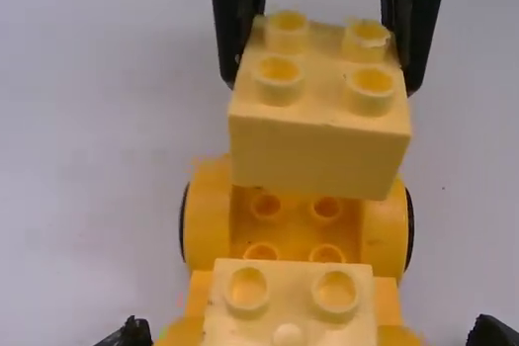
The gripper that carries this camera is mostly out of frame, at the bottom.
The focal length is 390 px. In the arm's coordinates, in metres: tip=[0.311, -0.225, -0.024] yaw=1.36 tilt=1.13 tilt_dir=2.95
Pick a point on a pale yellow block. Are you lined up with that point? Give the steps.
Pale yellow block: at (289, 339)
Spot straight below the gripper: (304, 340)
Gap right in the picture ≈ -0.001 m
Gap up in the picture ≈ -0.007 m
Picture right, in the arm's axes = (cos(yaw), sin(yaw)) = (cos(1.36), sin(1.36)) = (0.209, 0.978)
Picture up, in the arm's axes = (-sin(yaw), cos(yaw)) = (-0.978, 0.209)
Move = gap right × picture right + gap up × picture up = -0.001 × (0.209, 0.978) + (-0.007) × (-0.978, 0.209) = (0.007, -0.002) m
Target = tip + move = (0.311, -0.225) + (0.007, -0.002) = (0.318, -0.227) m
Length of the move = √(0.007² + (-0.002)²) = 0.007 m
Lined up (within 0.02 m)? 0.007 < 0.02, so yes
